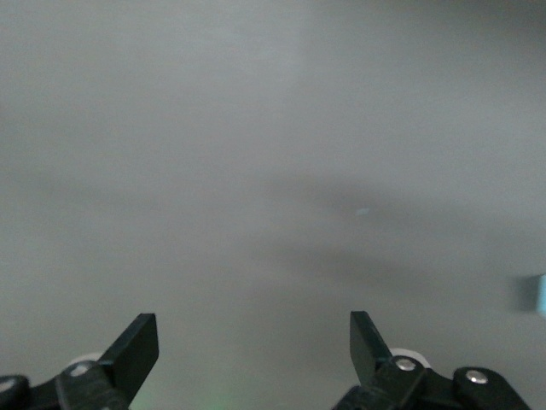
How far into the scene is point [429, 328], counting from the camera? Relative to the camera, point [429, 328] sits at a depth of 49.4 cm.
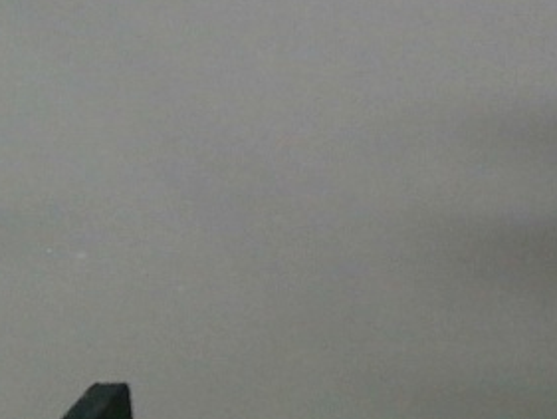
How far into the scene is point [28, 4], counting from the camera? Relative to the camera, point [28, 4] sits at a depth of 56.5 cm.
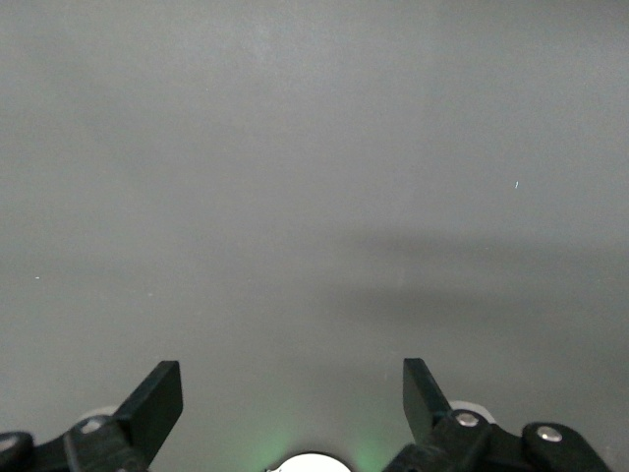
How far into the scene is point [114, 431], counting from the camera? Relative to the camera, point [114, 431] sits at a depth of 10.3 cm.
